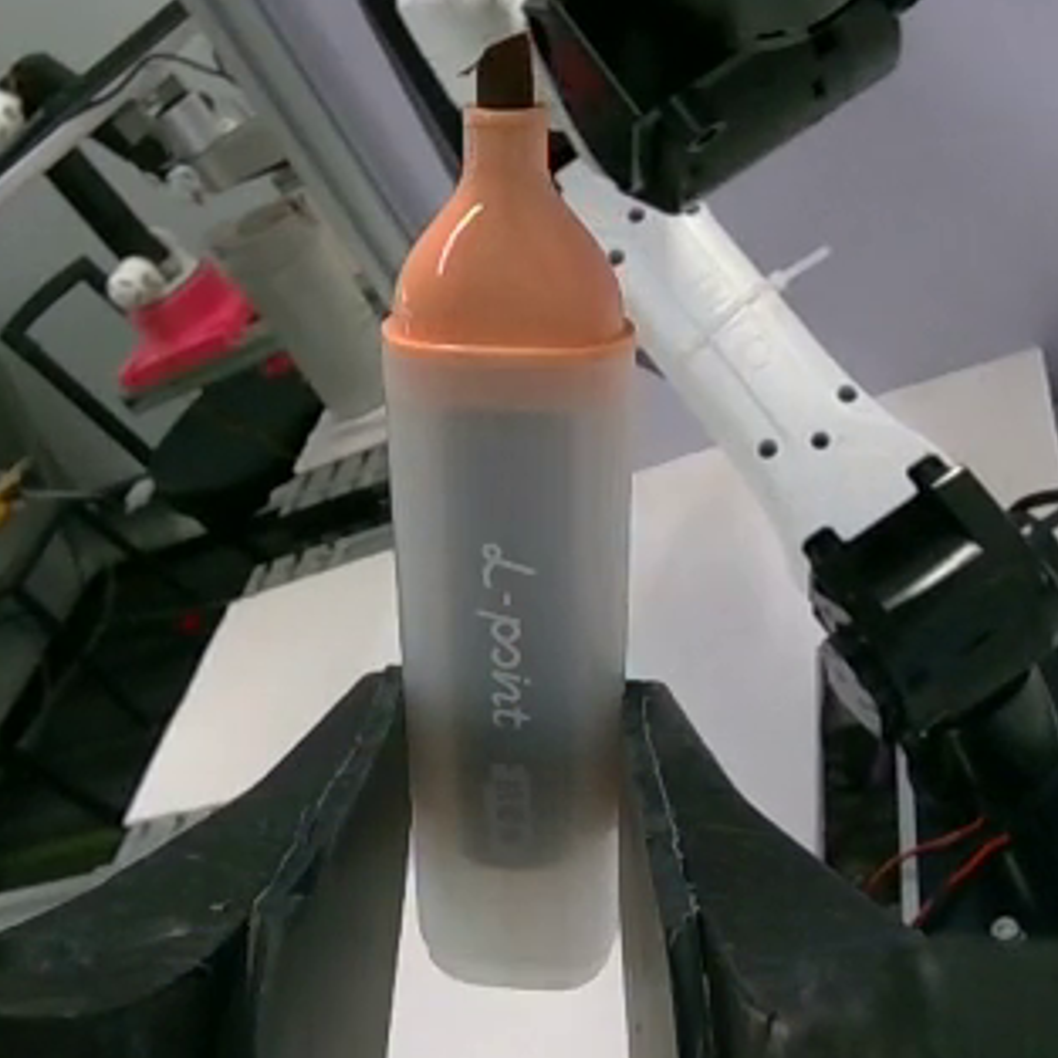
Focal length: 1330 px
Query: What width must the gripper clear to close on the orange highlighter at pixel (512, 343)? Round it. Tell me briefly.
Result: Somewhere near 2 centimeters.
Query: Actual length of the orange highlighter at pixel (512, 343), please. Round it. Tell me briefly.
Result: Somewhere around 10 centimeters.
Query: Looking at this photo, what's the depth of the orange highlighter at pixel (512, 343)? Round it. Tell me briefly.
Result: That's 12 centimeters.
